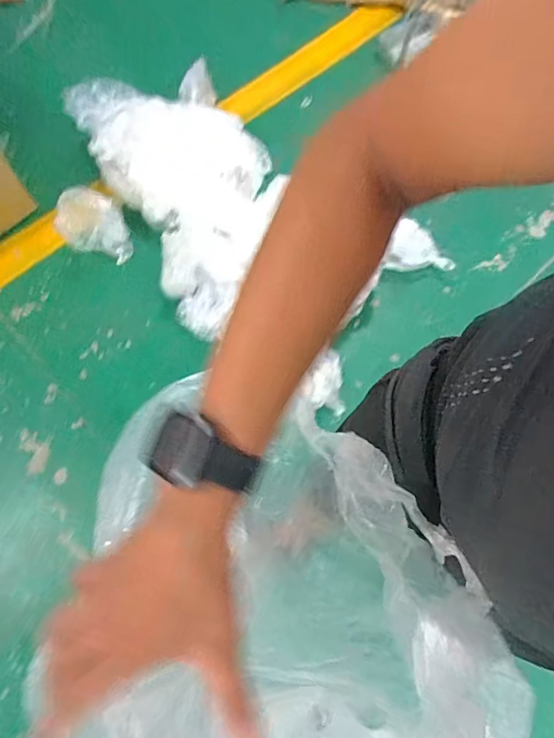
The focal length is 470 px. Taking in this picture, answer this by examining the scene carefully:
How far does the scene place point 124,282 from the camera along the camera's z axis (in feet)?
4.791

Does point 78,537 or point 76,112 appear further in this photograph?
point 76,112

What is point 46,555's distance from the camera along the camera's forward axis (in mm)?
1155

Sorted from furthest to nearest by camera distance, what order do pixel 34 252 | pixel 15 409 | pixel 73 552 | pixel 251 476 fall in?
pixel 34 252 → pixel 15 409 → pixel 73 552 → pixel 251 476

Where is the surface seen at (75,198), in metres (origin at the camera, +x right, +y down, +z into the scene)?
(-0.555, -0.470, 1.299)

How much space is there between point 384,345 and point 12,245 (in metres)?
1.187

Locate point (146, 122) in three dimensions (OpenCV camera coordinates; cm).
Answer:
(-36.0, -68.4, 130.3)

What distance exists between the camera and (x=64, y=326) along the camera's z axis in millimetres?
1389

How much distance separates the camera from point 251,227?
4.646 ft

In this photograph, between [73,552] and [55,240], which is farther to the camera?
[55,240]

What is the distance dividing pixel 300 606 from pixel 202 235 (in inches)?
42.85

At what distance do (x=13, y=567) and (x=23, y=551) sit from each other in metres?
0.040

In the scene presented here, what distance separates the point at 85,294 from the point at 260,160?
2.254 ft

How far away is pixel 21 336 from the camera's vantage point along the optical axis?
4.516 feet

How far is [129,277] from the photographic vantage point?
1468 mm

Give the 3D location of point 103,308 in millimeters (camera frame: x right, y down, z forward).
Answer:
(-522, -183, 1417)

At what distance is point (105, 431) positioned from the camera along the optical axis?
1.312 meters

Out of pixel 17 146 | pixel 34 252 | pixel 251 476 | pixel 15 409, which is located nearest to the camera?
pixel 251 476

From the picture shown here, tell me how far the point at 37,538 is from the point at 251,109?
5.569 feet

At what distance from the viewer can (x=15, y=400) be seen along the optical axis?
1318mm

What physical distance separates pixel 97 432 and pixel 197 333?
394 millimetres

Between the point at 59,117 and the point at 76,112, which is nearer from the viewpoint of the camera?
the point at 76,112

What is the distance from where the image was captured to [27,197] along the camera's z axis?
1466mm
